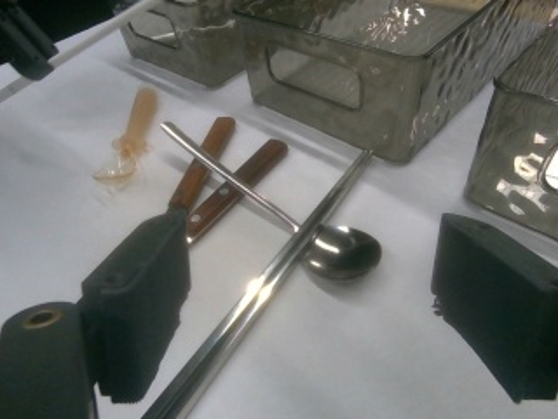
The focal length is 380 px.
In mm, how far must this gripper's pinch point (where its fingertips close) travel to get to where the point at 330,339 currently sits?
90

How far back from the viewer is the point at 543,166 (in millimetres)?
180

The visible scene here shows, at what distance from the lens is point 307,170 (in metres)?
0.26

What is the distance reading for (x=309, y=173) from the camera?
26.1 centimetres

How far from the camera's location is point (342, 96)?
0.26 metres

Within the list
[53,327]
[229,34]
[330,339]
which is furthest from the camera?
[229,34]

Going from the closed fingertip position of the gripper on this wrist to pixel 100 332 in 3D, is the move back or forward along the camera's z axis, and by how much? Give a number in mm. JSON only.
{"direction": "back", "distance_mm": 48}

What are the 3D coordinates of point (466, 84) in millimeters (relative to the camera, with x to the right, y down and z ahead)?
(132, -88, 266)

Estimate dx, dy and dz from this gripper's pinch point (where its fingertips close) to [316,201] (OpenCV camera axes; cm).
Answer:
(1.6, -1.2, 13.0)

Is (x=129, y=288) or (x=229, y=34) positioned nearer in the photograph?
(x=129, y=288)

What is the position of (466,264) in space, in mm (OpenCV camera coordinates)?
(43, 13, 87)

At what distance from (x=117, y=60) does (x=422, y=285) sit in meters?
0.40

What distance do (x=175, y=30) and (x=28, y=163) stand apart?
0.544 feet

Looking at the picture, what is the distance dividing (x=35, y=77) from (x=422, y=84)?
254 mm

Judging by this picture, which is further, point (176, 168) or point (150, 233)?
point (176, 168)

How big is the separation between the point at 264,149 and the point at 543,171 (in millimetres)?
165

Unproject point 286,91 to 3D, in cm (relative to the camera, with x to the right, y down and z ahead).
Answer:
(0.6, -8.9, 28.7)

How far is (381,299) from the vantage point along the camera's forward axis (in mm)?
192

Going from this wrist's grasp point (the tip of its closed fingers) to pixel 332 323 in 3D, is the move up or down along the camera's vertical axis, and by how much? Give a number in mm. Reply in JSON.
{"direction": "down", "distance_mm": 49}

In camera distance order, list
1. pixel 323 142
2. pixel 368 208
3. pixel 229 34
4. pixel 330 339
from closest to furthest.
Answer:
pixel 330 339, pixel 368 208, pixel 323 142, pixel 229 34

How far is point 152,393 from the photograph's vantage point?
173 millimetres

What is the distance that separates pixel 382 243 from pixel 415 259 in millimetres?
20

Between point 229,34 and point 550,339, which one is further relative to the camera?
point 229,34

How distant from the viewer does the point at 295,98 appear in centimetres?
28.4

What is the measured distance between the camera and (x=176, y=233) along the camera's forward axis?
0.09 metres

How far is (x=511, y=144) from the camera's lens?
0.18m

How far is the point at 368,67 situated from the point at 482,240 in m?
0.16
